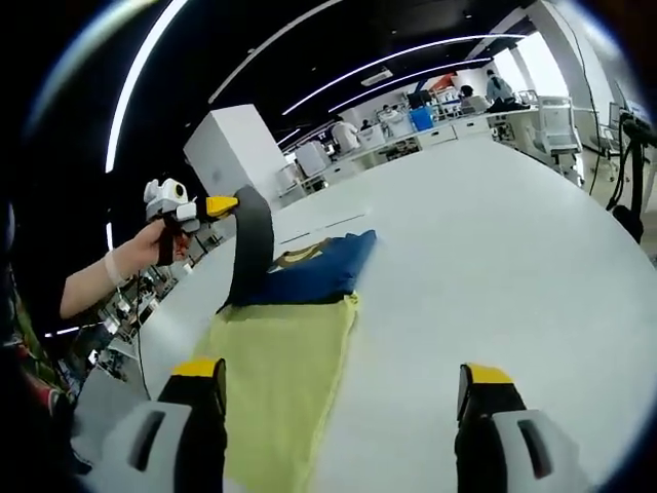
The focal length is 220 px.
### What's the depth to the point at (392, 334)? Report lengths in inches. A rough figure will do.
Close to 8 inches.

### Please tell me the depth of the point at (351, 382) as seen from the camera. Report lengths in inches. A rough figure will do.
Approximately 7 inches.

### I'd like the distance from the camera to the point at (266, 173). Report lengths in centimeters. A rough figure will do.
283 centimeters, roughly.

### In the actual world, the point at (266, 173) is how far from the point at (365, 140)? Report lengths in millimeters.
They're about 1555 millimeters apart.

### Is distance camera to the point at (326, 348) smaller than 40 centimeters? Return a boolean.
True

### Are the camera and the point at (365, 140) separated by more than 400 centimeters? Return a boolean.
False

